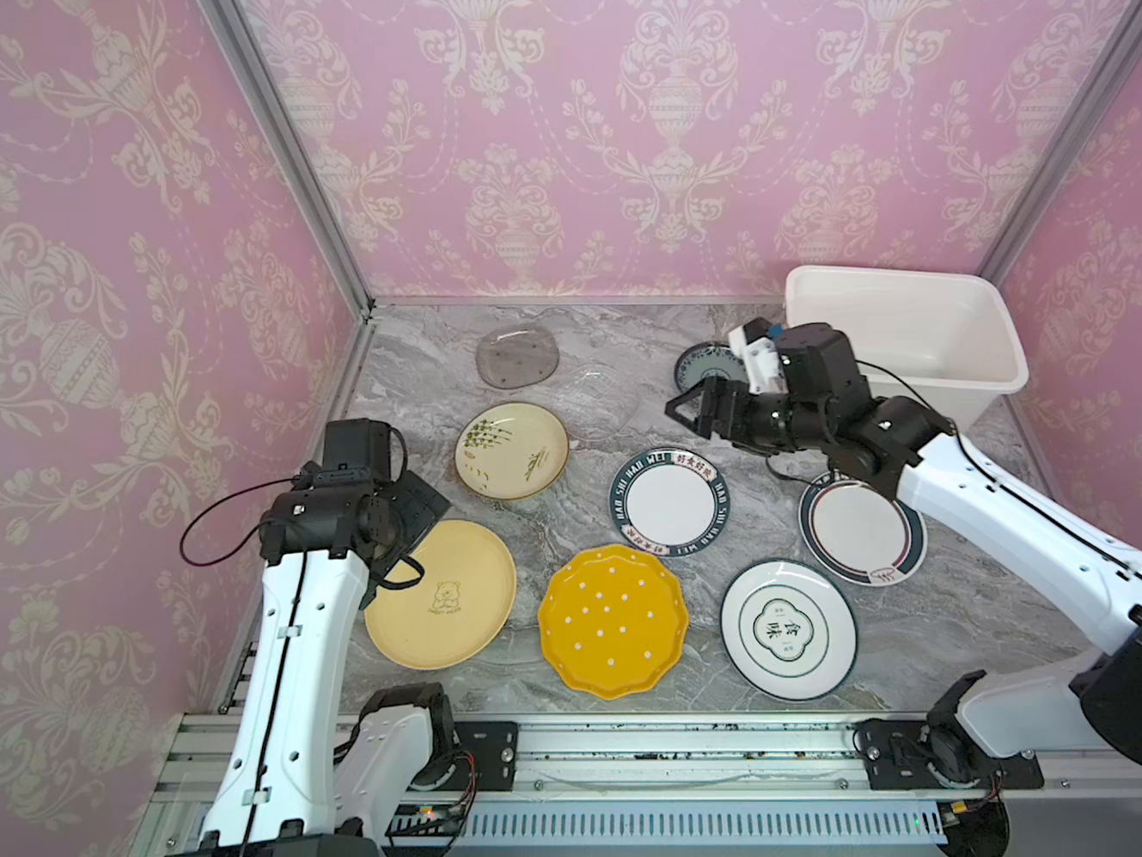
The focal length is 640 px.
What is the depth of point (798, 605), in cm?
86.5
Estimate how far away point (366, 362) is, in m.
1.17
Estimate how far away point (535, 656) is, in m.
0.83
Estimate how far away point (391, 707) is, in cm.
65.2
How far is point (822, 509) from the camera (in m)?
0.96
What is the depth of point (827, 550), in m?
0.91
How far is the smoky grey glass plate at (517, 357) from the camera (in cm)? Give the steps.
Endpoints: (476, 357), (558, 357)
Actual size ≈ 14.6 cm
Size in the image = 558 - 476 = 82 px
Depth = focal length · actual size / size in the image = 640 · 14.6 / 82 = 114.0 cm
